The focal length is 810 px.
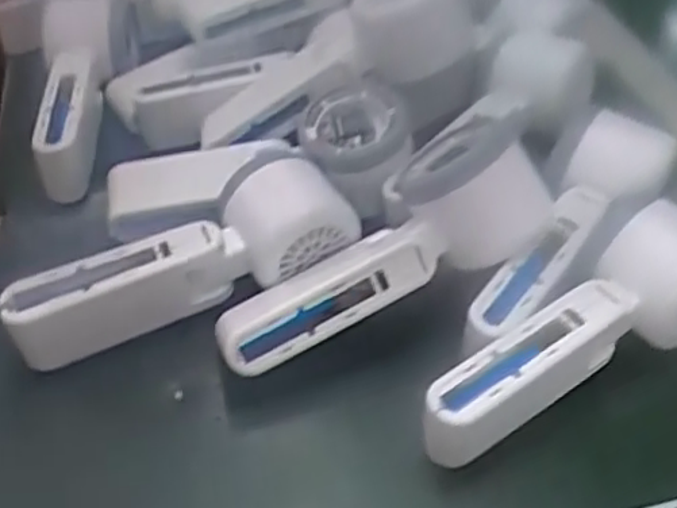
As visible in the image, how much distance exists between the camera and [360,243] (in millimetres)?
392

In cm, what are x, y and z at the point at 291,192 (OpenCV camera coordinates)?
(-2.2, -2.9, 37.6)

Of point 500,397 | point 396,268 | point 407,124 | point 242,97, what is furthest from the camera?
point 242,97

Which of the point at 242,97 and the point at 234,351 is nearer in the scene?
the point at 234,351

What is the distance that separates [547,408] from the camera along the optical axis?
35.8 cm

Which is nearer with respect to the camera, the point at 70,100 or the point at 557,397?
the point at 557,397

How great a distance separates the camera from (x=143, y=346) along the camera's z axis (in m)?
0.385

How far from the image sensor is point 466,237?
37.4 centimetres

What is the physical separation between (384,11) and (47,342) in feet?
0.777

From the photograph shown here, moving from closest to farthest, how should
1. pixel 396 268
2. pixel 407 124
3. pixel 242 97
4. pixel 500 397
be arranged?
1. pixel 500 397
2. pixel 396 268
3. pixel 407 124
4. pixel 242 97

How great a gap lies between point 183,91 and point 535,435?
0.273 meters

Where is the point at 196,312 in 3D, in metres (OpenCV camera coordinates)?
(-0.069, 0.029, 0.391)

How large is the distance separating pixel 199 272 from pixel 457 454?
5.63 inches

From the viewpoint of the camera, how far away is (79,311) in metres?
0.363

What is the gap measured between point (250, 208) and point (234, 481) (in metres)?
0.128

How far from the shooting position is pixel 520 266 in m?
0.369

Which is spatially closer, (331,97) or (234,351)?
(234,351)

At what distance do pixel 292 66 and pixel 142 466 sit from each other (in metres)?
0.226

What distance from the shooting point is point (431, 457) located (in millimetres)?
334

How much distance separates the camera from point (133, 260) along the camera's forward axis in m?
0.370

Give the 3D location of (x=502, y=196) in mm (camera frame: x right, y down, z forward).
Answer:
(75, -26, 373)

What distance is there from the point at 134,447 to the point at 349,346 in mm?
106

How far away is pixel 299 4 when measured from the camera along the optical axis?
0.486 m
